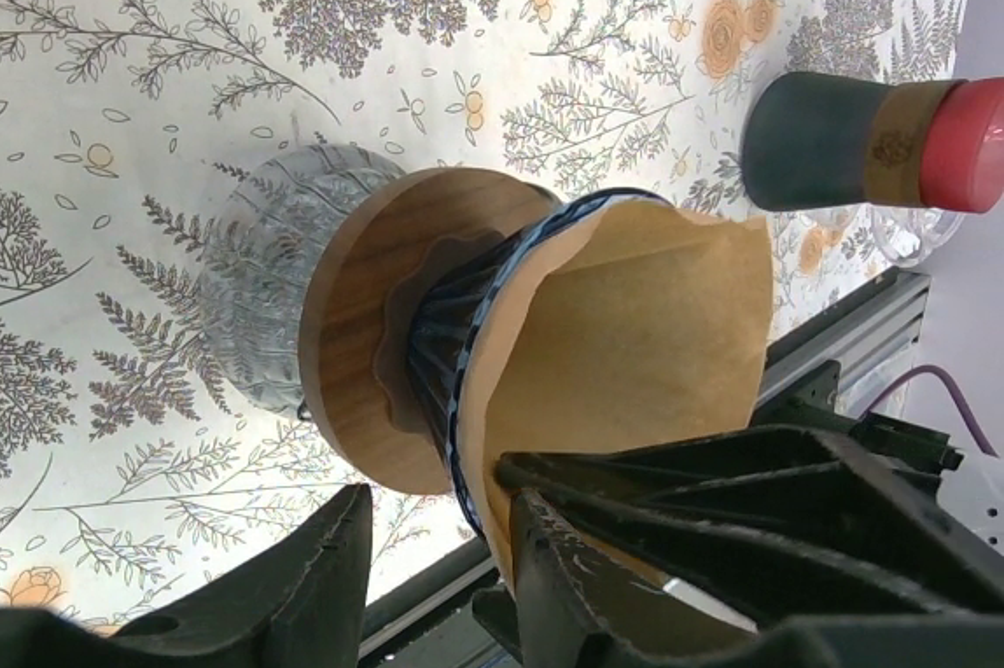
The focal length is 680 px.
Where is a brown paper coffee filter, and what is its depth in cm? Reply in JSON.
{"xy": [639, 334], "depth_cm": 19.6}
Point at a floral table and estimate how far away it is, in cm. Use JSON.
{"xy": [60, 160], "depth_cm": 21.9}
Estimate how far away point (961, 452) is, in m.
0.473
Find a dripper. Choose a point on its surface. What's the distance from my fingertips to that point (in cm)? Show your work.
Where the fingertips would meet: at (438, 499), depth ≈ 14.9 cm
Dripper: at (383, 334), depth ≈ 18.1 cm
Ahead = object depth - fingertip depth = 18.1 - 14.9 = 3.2 cm
Right of the fingertips ≈ -1.5 cm
Down from the fingertips ≈ -3.9 cm
Total distance = sqrt(ahead^2 + right^2 + down^2) = sqrt(3.2^2 + (-1.5)^2 + (-3.9)^2) = 5.3 cm
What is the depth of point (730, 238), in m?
0.174
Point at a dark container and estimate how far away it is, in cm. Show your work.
Location: (864, 139)
Edges: (871, 204), (872, 83)
Apparent size = sqrt((872 - 871)^2 + (204 - 83)^2) = 121 px
Actual size ≈ 7.0 cm
Distance = focal length * actual size / apparent size = 680 * 7.0 / 121 = 39.3 cm
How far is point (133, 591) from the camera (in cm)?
28.0
